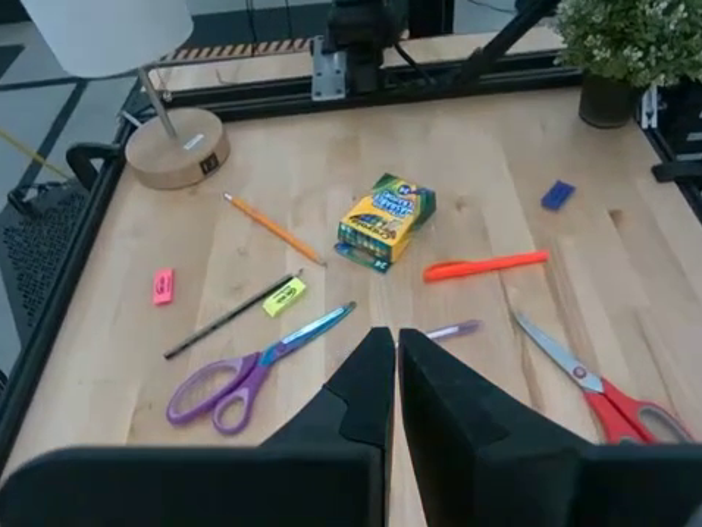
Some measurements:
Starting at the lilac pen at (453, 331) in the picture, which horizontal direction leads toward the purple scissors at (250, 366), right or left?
left

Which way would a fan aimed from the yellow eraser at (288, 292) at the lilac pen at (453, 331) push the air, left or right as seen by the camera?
right

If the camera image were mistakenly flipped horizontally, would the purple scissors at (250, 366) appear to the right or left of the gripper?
right

